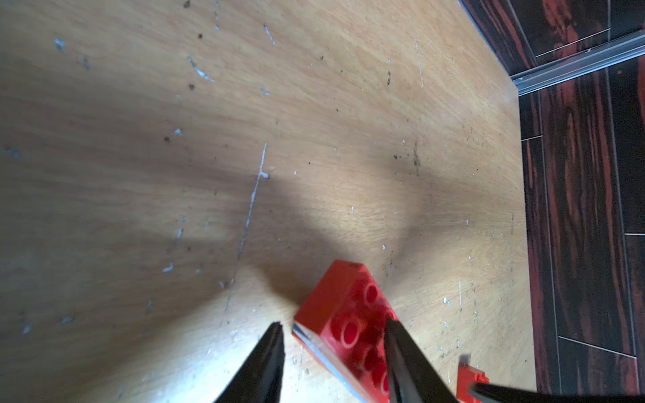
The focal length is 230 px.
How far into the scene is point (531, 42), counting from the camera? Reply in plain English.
Point (531, 42) sits 46.5 cm from the camera.
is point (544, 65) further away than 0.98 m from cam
No
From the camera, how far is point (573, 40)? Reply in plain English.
Point (573, 40) appears at a camera distance of 45.9 cm.
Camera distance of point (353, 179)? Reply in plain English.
The distance from the camera to point (353, 179) is 17.5 cm.
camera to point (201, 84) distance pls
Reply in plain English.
Relative to the camera, point (201, 84) sits at a depth of 11.2 cm.
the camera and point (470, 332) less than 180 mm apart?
No
